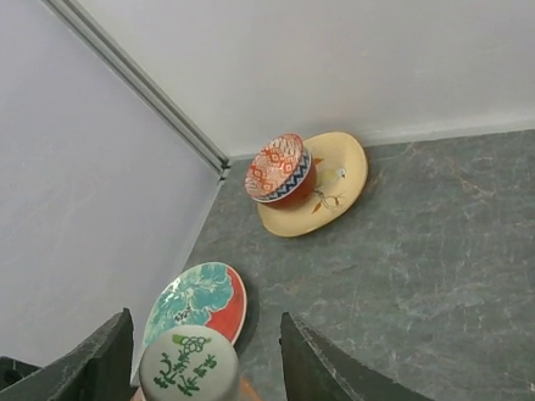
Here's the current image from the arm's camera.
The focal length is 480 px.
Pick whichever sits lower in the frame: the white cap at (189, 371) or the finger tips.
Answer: The white cap at (189, 371).
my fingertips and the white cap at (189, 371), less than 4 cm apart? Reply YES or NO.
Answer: YES.
